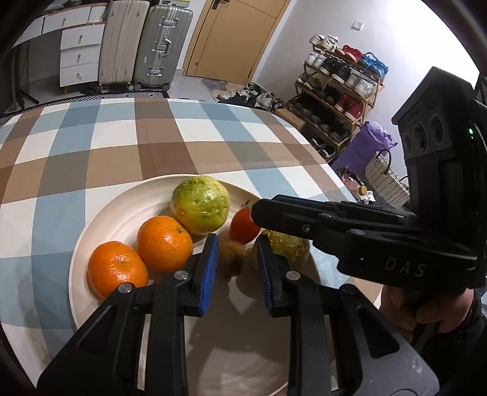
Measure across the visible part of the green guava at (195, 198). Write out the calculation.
Real size ~ 4.5 cm
Edge pixels: (180, 183), (222, 225)
Size in pixels = sqrt((222 - 180)**2 + (225 - 183)**2) = 59 px
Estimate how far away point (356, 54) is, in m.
0.99
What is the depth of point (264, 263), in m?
0.09
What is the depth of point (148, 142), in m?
0.22
